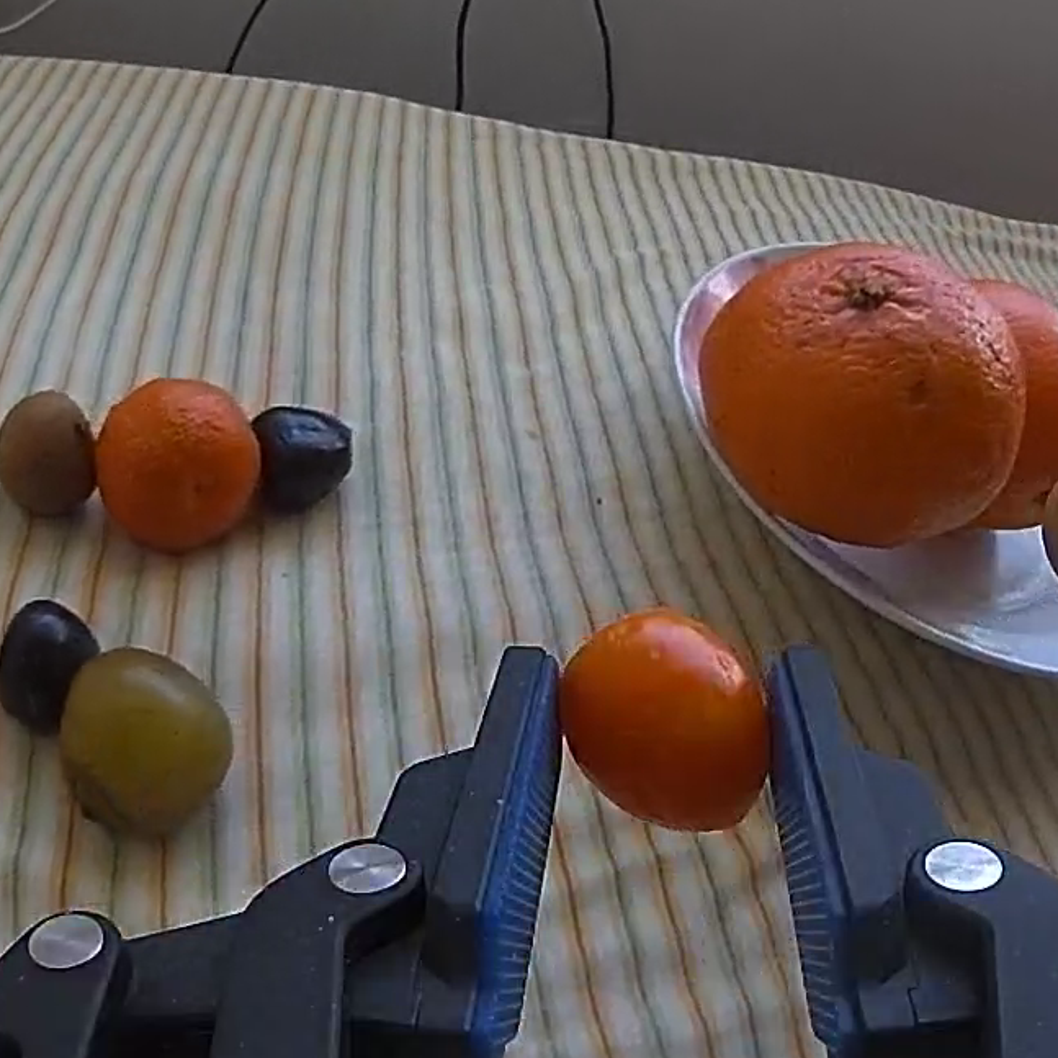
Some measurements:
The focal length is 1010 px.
<question>Which side of centre would the big navel orange located at (860, 375) appear on in a copy of this photo wrongly mirrored left-to-right twice, left or right?
Options: right | left</question>
<answer>right</answer>
<question>If the big navel orange located at (860, 375) were set centered on the small brown fruit located at (43, 448), would some of the small brown fruit located at (43, 448) still show around it when seen from above?
Options: no | yes</question>
<answer>no</answer>
<question>To stop the big navel orange located at (860, 375) from being pushed sideways into the small brown fruit located at (43, 448), which side of the big navel orange located at (860, 375) should a stopper go on, right or left, as the camera sees it?
Options: left | right</question>
<answer>left</answer>
<question>A tally swapped the sizes of the two items. Which item, the small brown fruit located at (43, 448) or the big navel orange located at (860, 375), did it record as the small one?
Options: the big navel orange | the small brown fruit</question>
<answer>the big navel orange</answer>
